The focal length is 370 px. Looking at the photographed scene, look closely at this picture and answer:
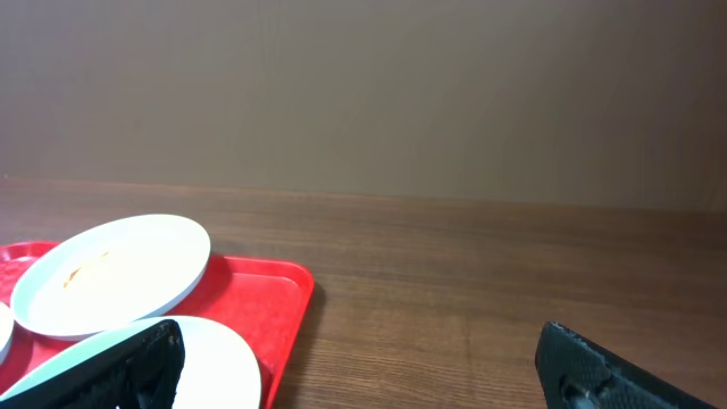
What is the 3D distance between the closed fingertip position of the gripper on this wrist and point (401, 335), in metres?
0.259

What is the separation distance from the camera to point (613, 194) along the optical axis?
22.60 inches

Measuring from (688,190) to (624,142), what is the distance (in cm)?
13.3

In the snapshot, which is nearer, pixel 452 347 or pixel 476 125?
pixel 452 347

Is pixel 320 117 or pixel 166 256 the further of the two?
pixel 320 117

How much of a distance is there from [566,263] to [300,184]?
0.417 metres

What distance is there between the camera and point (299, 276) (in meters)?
0.394

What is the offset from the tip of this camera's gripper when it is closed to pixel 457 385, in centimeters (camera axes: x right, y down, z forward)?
(7.6, 10.9, 19.4)

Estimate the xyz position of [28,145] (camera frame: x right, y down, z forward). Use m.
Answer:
(-0.615, -0.106, 0.678)

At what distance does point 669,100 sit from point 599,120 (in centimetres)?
8.9

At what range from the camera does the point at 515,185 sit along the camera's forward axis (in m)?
0.589

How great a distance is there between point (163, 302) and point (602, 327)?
40.7 cm

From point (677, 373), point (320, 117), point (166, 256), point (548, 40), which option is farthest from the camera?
point (320, 117)

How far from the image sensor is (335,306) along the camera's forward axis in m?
0.371

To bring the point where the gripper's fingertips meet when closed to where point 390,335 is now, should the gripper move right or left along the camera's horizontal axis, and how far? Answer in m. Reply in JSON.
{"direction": "right", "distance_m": 0.028}

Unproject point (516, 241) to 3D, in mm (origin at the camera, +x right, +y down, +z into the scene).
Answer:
(204, 50, 480)

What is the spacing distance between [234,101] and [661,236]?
0.649m

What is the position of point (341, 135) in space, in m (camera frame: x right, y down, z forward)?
(-0.030, -0.108, 0.592)

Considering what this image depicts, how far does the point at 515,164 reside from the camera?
1.884 ft

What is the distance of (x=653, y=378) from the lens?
6.5cm

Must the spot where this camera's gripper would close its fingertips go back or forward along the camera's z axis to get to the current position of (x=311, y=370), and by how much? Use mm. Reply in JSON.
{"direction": "forward", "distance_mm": 207}

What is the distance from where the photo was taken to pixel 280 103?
22.88 inches

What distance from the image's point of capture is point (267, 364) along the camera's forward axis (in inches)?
11.97

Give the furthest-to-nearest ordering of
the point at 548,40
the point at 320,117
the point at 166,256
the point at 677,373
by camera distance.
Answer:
the point at 320,117, the point at 548,40, the point at 166,256, the point at 677,373

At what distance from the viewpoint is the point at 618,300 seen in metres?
0.377

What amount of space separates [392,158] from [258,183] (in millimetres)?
240
